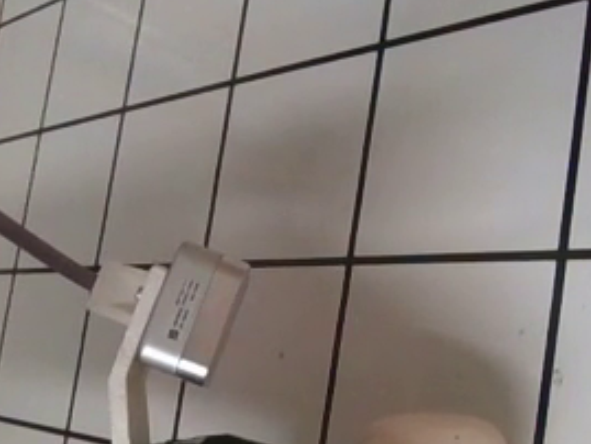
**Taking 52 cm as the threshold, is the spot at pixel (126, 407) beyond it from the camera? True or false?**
False

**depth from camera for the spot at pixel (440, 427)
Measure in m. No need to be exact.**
In camera coordinates, the spot at pixel (440, 427) has a depth of 0.29 m.

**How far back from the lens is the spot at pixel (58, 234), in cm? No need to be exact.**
From the viewpoint of this photo, the spot at pixel (58, 234) is 56 cm away.

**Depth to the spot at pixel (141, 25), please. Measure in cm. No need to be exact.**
The depth of the spot at pixel (141, 25) is 56 cm.

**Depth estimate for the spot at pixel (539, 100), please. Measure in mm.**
The spot at pixel (539, 100) sits 344 mm from the camera.

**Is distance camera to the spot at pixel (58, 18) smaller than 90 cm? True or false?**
True

